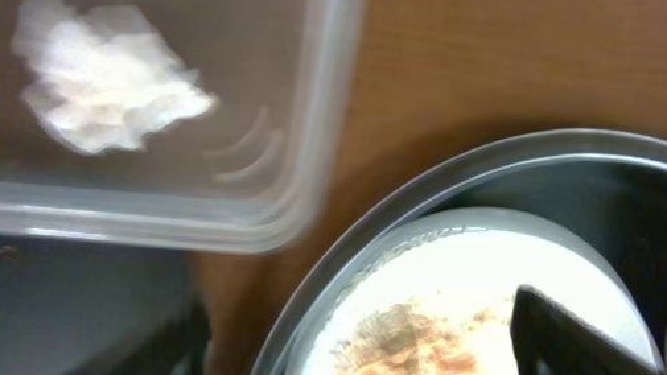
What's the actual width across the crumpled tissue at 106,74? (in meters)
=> 0.09 m, roughly.
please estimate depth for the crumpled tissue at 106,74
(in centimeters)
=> About 20 cm from the camera.
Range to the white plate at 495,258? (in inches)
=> It's about 8 in away.
